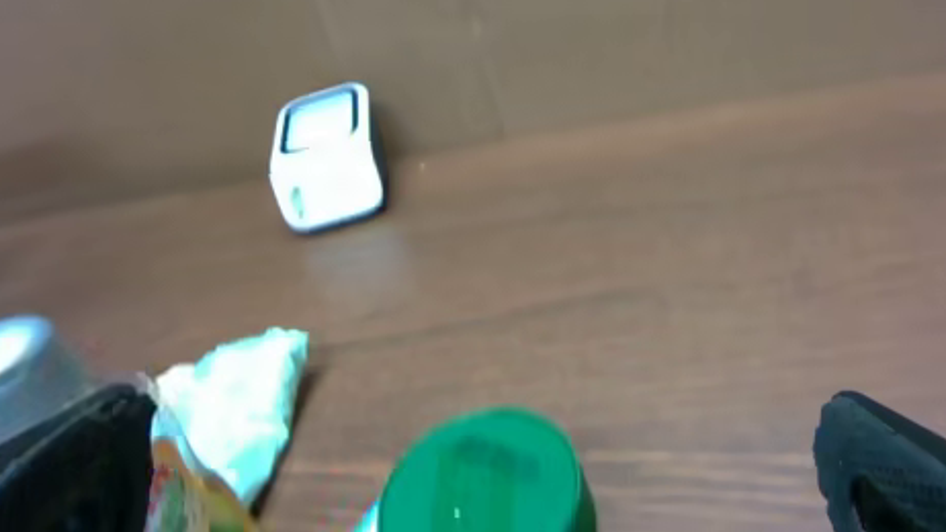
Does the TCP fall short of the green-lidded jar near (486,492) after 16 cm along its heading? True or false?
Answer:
false
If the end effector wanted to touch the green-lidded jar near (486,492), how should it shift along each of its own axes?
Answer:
left: 0.5 cm, down: 9.9 cm, forward: 7.2 cm
